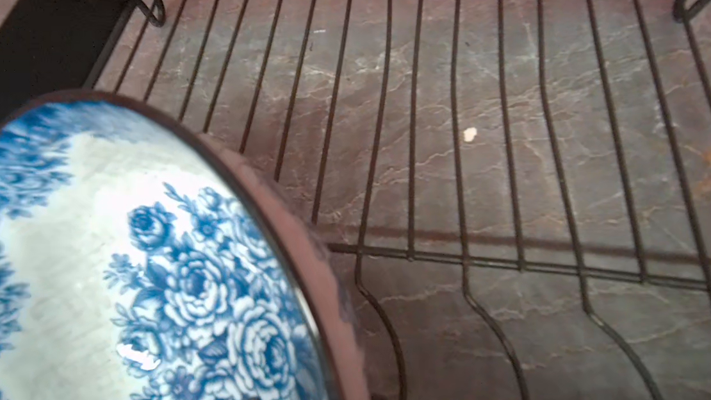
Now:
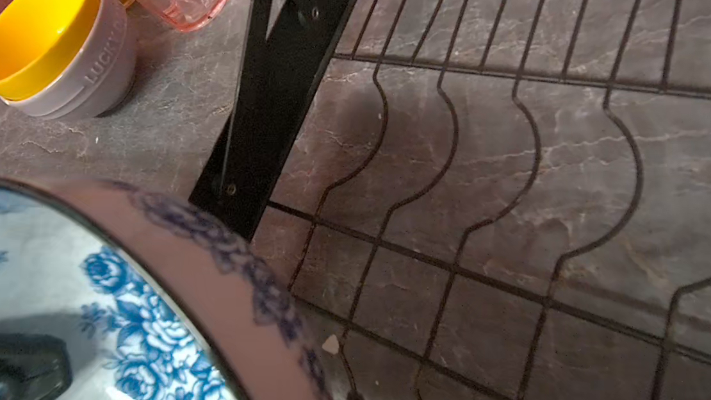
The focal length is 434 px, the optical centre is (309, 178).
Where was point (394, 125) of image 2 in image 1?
hidden
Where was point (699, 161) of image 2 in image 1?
[459, 322]
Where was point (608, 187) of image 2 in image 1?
[377, 367]
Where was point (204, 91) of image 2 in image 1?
out of view
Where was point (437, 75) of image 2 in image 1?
hidden
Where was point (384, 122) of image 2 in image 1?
hidden
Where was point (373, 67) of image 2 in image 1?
hidden
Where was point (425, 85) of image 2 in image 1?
hidden
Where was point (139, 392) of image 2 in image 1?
out of view
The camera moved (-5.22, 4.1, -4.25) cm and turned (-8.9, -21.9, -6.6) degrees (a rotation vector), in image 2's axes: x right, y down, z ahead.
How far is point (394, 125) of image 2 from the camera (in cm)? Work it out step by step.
In image 1: hidden, so can't triangulate
Depth ≈ 23.8 cm
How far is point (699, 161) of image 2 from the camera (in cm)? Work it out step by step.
In image 1: (459, 322)
Lens distortion: small, but non-square pixels can throw off triangulation
Depth ≈ 17.3 cm
